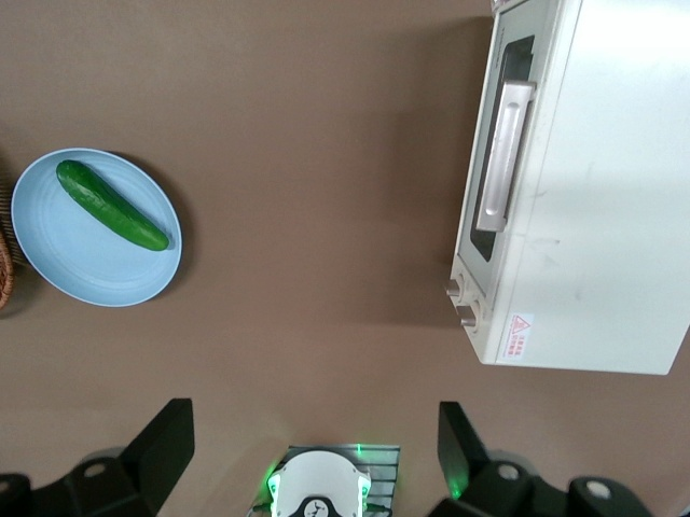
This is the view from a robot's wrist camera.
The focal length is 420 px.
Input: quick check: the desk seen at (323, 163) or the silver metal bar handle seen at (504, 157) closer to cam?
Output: The silver metal bar handle.
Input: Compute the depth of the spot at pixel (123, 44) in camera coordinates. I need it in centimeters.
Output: 50.1 centimeters.
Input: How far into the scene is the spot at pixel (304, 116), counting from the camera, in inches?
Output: 21.0 inches.
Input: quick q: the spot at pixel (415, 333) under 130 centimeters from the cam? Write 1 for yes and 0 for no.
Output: 1
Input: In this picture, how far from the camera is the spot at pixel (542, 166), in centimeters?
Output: 35.7 centimeters.
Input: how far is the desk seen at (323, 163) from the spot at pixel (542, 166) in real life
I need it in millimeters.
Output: 288 millimeters.
